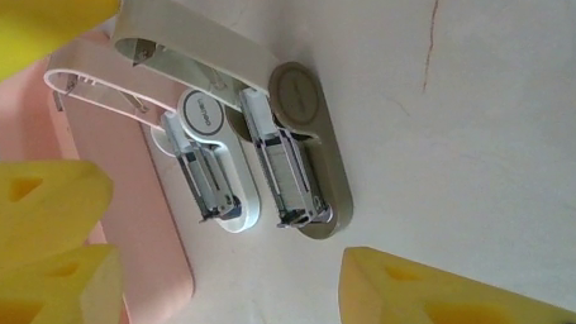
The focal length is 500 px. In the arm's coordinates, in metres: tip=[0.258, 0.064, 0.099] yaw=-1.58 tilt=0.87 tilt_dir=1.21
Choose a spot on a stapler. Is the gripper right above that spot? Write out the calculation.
Stapler: pixel (300, 147)
Where the gripper would land: (445, 161)
Offset right in the picture ≈ -0.047 m
Offset up in the picture ≈ -0.003 m
Picture right, in the arm's axes = (cos(yaw), sin(yaw)) = (cos(-1.58), sin(-1.58)) = (-0.009, -1.000)
Picture up, in the arm's axes = (-sin(yaw), cos(yaw)) = (1.000, -0.009)
Move = offset right · picture right + offset up · picture up = -0.047 · (-0.009, -1.000) + (-0.003) · (1.000, -0.009) = (-0.003, 0.047) m
Goal = tip + move = (0.258, 0.064) + (-0.003, 0.047) = (0.255, 0.111) m
Distance to move = √((-0.003)² + 0.047²) = 0.047 m
Lined up (within 0.02 m)? 0.047 ≥ 0.02, so no
